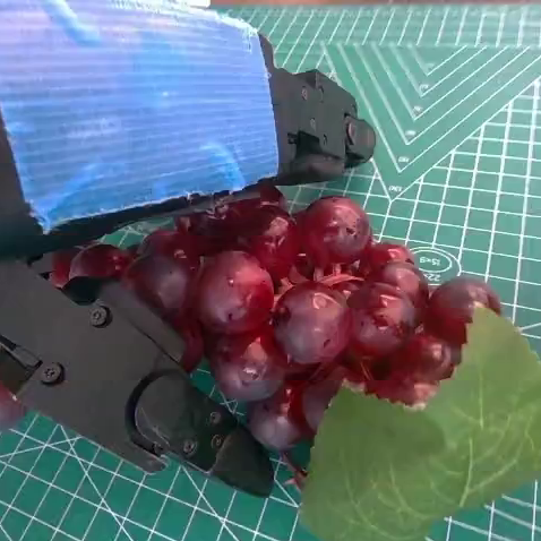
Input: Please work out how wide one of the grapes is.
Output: About 1.8 cm.
